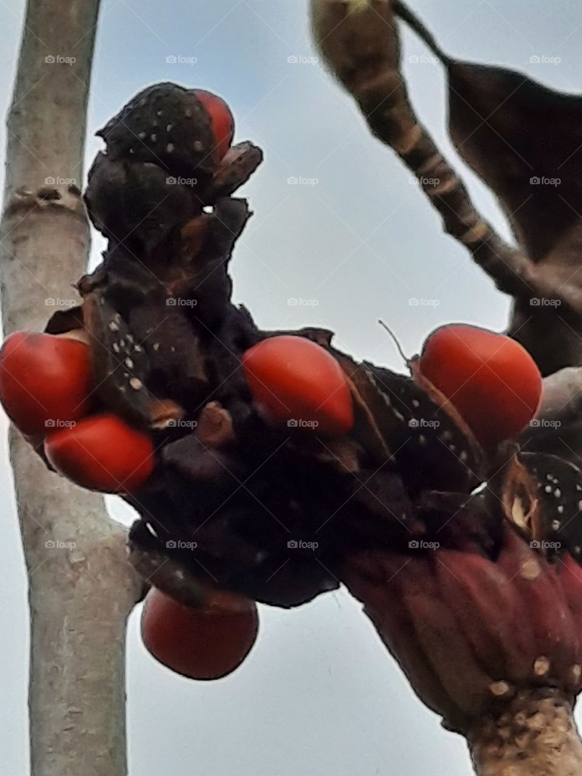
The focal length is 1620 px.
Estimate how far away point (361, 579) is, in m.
0.128
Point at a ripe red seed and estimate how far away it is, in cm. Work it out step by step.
Position in the image: (484, 379)
Edge pixels: (434, 331), (528, 423)
Size in pixels = √((528 − 434)² + (423 − 331)²) = 132 px
Actual size ≈ 1.0 cm
Depth = focal length × actual size / size in pixels = 1620 × 1.0 / 132 = 12.3 cm
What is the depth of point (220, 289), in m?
0.128
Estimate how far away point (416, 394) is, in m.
0.125
